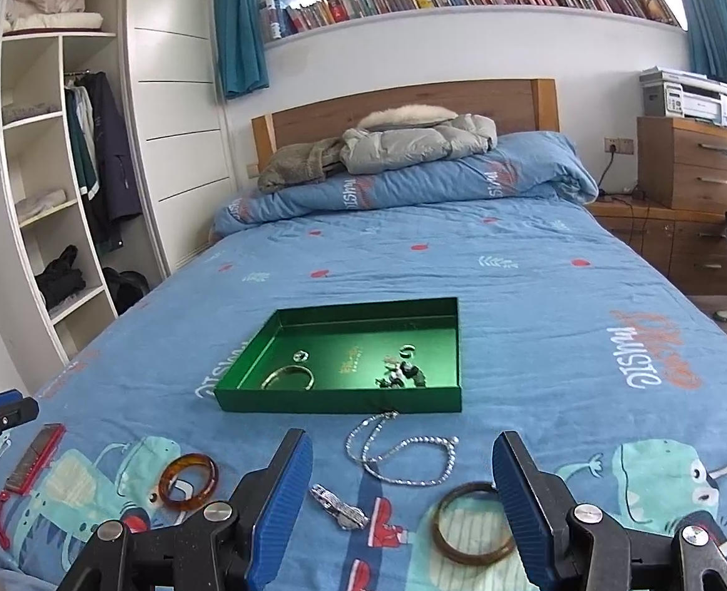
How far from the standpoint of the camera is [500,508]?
268mm

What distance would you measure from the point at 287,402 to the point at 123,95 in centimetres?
171.4

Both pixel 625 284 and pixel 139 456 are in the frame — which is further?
pixel 625 284

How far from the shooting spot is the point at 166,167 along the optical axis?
160.8 cm

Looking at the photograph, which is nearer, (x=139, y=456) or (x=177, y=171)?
(x=139, y=456)

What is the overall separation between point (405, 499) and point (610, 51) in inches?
85.32

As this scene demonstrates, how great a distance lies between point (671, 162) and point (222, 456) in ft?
6.19

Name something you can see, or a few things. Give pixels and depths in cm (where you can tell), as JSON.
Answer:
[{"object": "necklace", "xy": [400, 456]}, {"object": "olive bangle", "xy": [436, 531]}, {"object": "tray", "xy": [344, 402], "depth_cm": 40.9}]

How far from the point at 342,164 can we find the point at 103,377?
1.21 meters

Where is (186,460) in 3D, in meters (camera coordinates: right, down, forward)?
(-0.210, 0.182, 0.383)

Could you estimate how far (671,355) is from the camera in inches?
15.04

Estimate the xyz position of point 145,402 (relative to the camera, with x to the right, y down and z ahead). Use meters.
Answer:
(-0.339, 0.152, 0.509)

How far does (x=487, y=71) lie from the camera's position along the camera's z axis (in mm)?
1614

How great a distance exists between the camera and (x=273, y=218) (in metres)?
1.57

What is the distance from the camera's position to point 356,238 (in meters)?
1.12

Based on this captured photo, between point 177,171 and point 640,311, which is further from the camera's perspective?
point 177,171

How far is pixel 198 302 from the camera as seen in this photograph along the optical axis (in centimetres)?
87.2

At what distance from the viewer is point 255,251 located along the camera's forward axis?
1.20 meters
